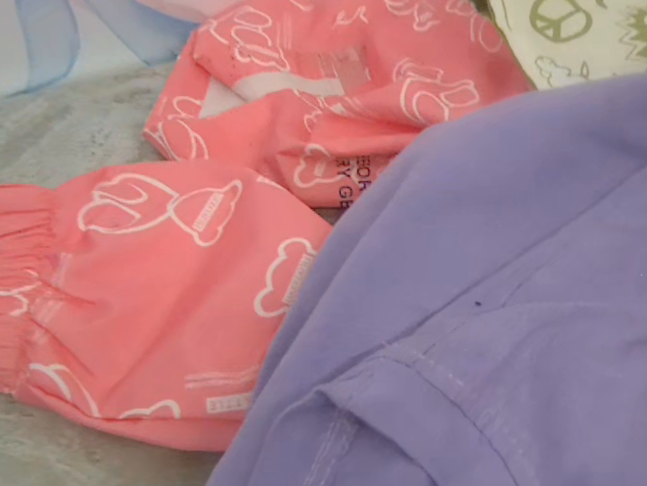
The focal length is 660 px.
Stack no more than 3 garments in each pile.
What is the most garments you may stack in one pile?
You may stack at most 3 garments in each pile.
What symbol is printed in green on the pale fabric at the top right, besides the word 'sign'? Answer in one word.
Peace
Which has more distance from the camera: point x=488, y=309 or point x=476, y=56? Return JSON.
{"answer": "point x=476, y=56"}
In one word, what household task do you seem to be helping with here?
Laundry
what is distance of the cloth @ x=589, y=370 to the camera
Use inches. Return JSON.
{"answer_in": 7.3}
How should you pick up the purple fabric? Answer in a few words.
Pinch a raised fold gently
